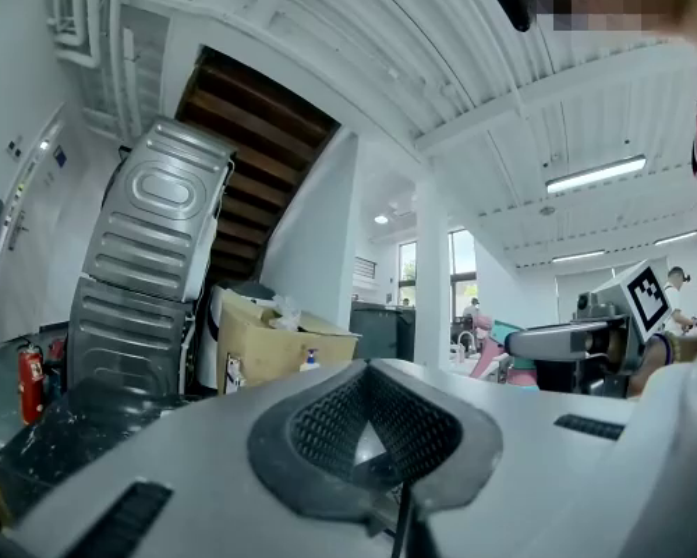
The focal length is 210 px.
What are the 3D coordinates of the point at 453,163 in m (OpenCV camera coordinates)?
(1.228, -1.338, 2.075)

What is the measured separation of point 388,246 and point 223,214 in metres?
3.58

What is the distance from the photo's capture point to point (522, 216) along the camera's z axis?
2597 mm

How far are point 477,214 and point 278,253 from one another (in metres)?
3.15

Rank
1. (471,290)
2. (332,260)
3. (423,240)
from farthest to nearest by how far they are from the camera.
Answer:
(471,290) > (423,240) > (332,260)

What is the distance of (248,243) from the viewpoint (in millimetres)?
2441

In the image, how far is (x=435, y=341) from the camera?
164.2 cm

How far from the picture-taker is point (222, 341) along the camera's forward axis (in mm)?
915

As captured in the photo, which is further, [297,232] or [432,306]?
[297,232]

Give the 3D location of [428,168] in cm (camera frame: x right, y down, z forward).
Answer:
(82.8, -114.7, 191.3)

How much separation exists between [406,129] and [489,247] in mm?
3159

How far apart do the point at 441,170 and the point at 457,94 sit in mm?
920

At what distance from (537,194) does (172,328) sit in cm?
396.2

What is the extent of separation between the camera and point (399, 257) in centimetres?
473.9

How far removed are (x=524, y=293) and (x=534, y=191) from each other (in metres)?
4.31

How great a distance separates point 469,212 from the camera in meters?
2.85

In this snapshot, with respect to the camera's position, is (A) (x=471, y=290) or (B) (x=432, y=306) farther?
(A) (x=471, y=290)

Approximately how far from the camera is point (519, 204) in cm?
251.6

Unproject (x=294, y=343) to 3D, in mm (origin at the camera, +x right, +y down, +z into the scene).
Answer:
(-220, 268, 844)

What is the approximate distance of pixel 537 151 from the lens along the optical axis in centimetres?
136.7

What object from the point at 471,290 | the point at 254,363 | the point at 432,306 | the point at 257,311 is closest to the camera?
the point at 254,363

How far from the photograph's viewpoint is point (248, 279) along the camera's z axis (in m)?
2.66
